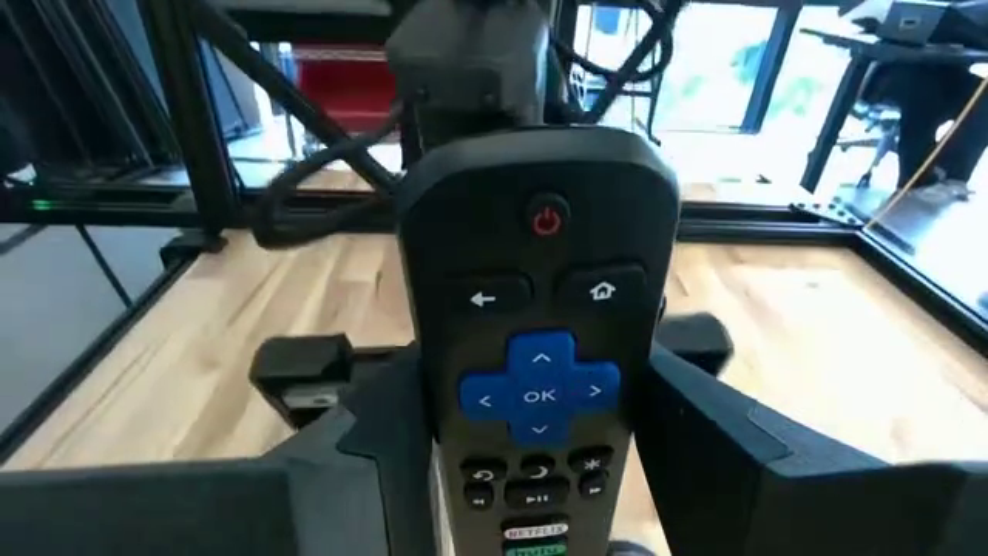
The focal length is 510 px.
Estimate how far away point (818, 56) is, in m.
3.185
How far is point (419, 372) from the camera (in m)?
0.089
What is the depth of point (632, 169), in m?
0.069
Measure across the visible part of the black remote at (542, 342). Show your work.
True size ≈ 3.9 cm
Edges: (420, 342), (650, 342)
Apparent size = 650 − 420 = 230 px
